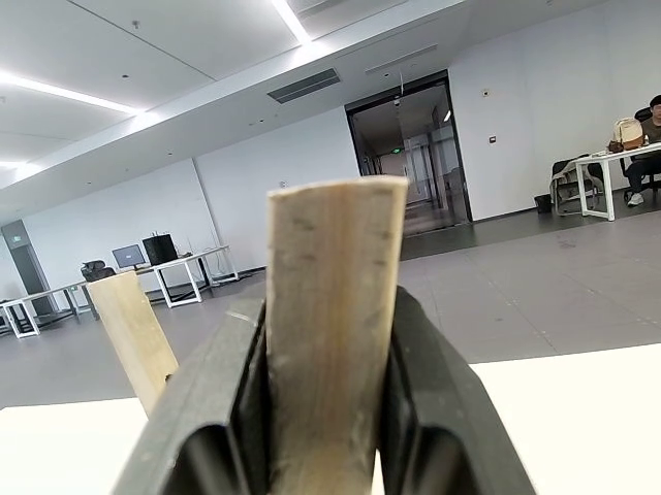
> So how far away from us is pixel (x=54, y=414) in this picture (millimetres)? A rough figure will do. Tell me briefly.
456 millimetres from the camera.
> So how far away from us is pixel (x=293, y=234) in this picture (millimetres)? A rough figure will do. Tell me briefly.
60 millimetres from the camera.
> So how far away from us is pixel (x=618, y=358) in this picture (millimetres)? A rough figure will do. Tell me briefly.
283 millimetres from the camera.
